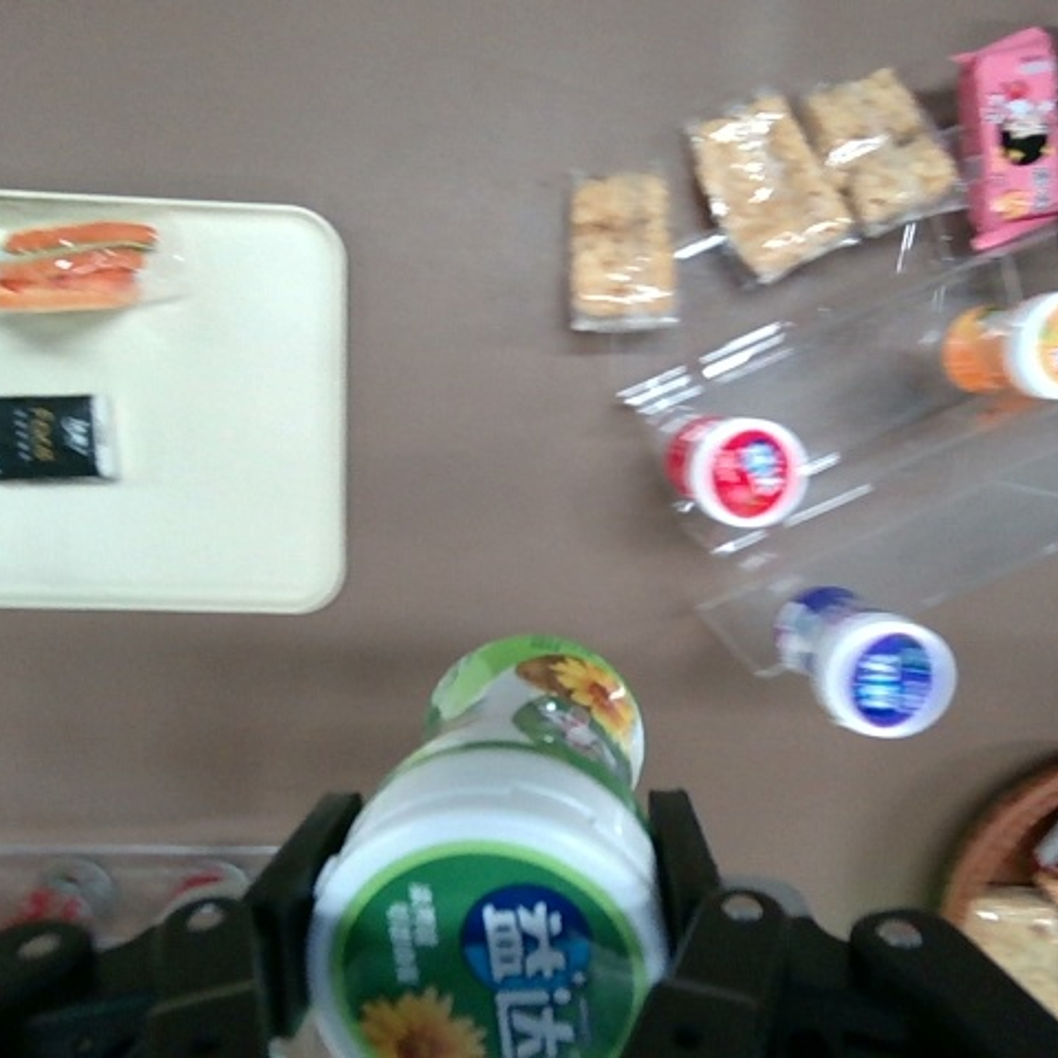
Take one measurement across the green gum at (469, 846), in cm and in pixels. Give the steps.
Actual size ≈ 4.5 cm
Edges: (338, 846), (653, 846)
Apparent size = 653 - 338 = 315 px
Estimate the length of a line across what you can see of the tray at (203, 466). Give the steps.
Actual size ≈ 26.9 cm
Edges: (92, 610), (100, 195)
Apparent size = √((100 - 92)² + (610 - 195)²) = 415 px
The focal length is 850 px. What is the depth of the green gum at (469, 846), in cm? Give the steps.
Distance = focal length · actual size / apparent size = 850 · 4.5 / 315 = 12.1 cm
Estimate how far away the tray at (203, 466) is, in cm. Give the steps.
Distance = focal length · actual size / apparent size = 850 · 26.9 / 415 = 55.1 cm
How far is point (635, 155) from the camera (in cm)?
55.5
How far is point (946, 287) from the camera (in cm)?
58.1
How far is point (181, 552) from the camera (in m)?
0.571
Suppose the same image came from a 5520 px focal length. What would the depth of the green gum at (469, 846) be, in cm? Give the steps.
Distance = focal length · actual size / apparent size = 5520 · 4.5 / 315 = 78.9 cm
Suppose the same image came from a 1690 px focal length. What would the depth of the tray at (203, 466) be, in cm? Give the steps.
Distance = focal length · actual size / apparent size = 1690 · 26.9 / 415 = 109.5 cm
